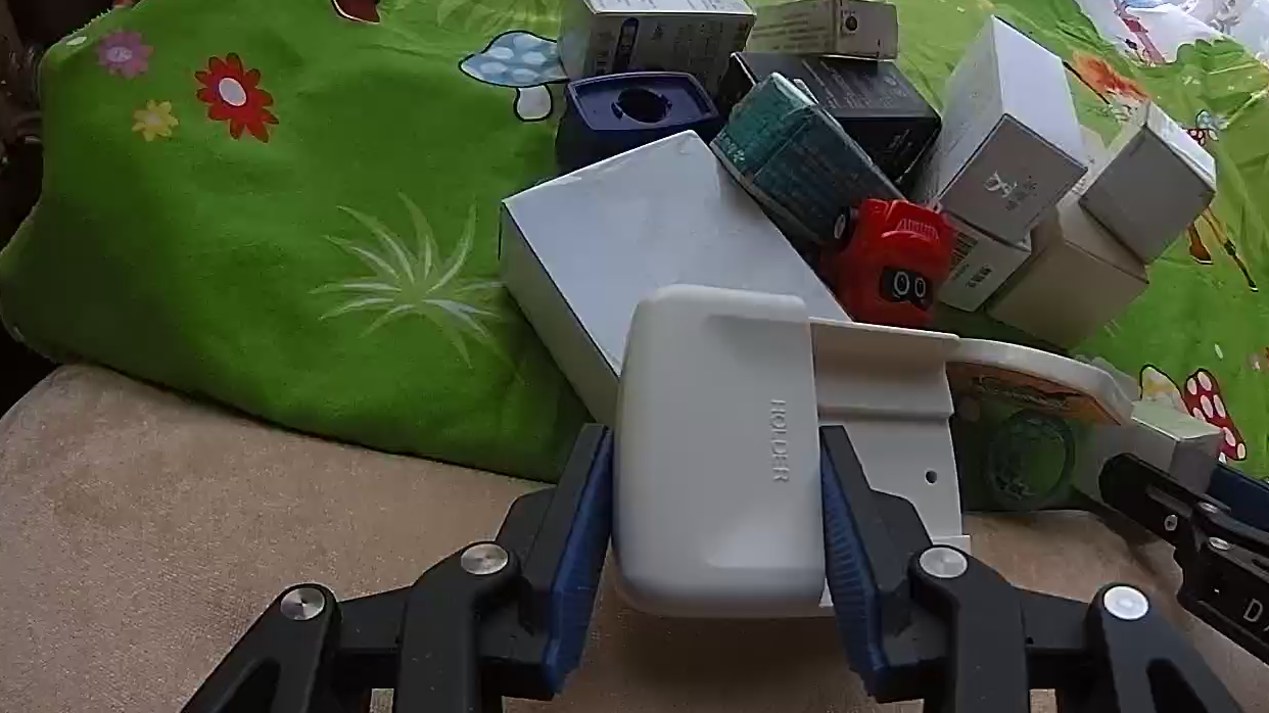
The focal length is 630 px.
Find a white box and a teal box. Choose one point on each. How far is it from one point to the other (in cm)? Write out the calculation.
White box: at (1148, 189), depth ~ 19.1 cm
Teal box: at (791, 156), depth ~ 17.4 cm
Offset in the image plane ~ 14.0 cm
Depth offset = 19.1 - 17.4 = 1.7 cm
Straight-line distance = sqrt(offset in the image plane**2 + depth offset**2) = sqrt(14.0**2 + 1.7**2) = 14.1 cm
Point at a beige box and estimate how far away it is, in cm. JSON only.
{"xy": [1080, 276], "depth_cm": 20.8}
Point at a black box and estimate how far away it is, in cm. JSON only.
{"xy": [871, 101], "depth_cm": 22.6}
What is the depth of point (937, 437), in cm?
14.5
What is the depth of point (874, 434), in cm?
14.0
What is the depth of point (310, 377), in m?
0.146
